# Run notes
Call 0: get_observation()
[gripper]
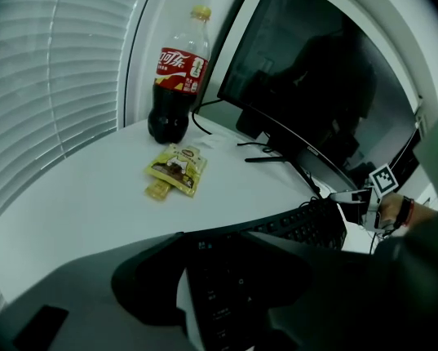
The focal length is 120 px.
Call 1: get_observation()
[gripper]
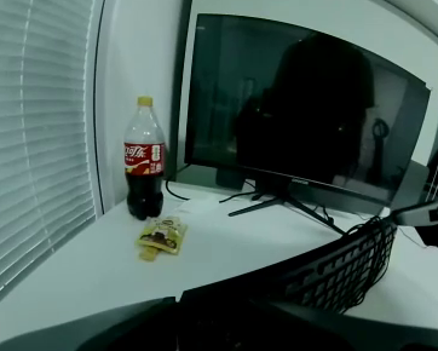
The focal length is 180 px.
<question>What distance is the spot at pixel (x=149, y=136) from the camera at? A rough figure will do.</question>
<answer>338 millimeters.</answer>
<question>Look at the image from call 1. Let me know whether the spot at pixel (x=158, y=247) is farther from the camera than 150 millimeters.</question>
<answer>Yes.</answer>
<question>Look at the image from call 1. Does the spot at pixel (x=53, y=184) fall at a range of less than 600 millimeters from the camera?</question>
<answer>Yes.</answer>
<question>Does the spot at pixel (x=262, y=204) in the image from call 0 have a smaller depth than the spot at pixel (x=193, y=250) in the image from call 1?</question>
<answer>Yes.</answer>
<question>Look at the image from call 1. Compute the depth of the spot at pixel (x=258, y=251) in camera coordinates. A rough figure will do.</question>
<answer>327 millimeters.</answer>
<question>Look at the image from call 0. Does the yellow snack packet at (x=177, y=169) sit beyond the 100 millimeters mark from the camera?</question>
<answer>Yes.</answer>
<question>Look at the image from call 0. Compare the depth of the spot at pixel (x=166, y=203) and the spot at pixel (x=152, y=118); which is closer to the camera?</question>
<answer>The spot at pixel (x=166, y=203).</answer>
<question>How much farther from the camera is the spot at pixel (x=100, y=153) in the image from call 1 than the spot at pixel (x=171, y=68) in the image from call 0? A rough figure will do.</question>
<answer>260 millimeters.</answer>
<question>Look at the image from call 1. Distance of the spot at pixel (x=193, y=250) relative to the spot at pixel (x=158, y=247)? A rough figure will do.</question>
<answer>63 millimeters.</answer>
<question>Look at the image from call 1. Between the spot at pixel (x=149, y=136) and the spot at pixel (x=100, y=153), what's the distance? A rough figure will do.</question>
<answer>161 millimeters.</answer>
